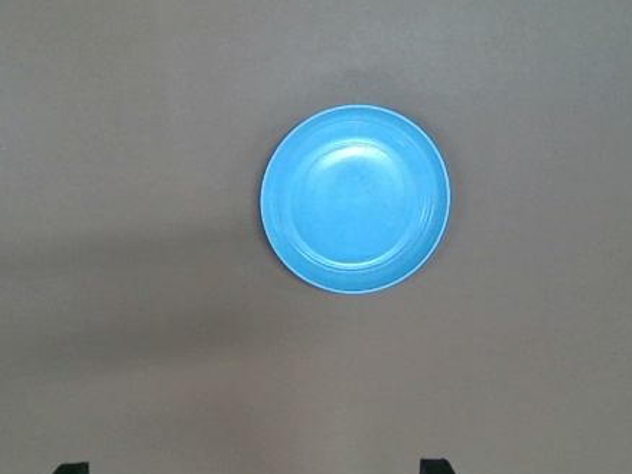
Given 1 meter, is the surface at <351, 28> nearer the camera than that? Write 1 for yes and 0 for no.

1

depth of the blue plate seen at <355, 199>
(Unit: m) Roughly is fine. Number only.

0.60

Can you tell how far the surface at <511, 79> is from the camera (m)? Roughly is fine. Number only.

0.59

What's the range from the camera to the surface at <450, 333> (m)? Roughly is fine. Number only.

0.64

Where along the depth axis is the surface at <411, 177>, counting from the camera (m)? Roughly is fine. Number only.

0.60

distance camera the surface at <383, 169>
(Unit: m) Roughly is fine. Number only.

0.60

How far is the surface at <94, 100> from where the picture was taken (m)? Roughly is fine. Number only.

0.58

Camera-to-surface at <168, 260> range (m)? Roughly is fine. Number only.

0.61

